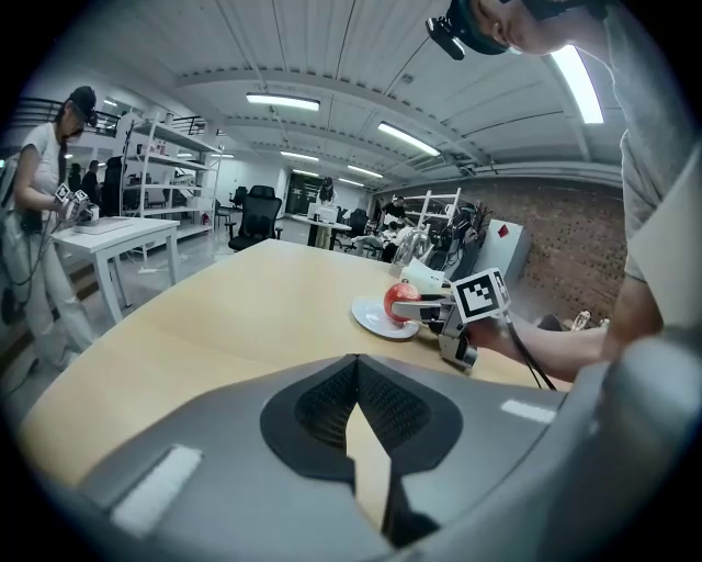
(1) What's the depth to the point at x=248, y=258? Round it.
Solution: 49 centimetres
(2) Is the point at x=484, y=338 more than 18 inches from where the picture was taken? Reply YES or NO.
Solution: NO
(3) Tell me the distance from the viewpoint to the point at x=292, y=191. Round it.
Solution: 499 centimetres
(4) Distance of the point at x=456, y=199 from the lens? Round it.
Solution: 259 centimetres
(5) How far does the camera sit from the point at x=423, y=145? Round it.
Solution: 227 centimetres
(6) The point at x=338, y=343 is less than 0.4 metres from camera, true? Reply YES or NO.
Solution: YES
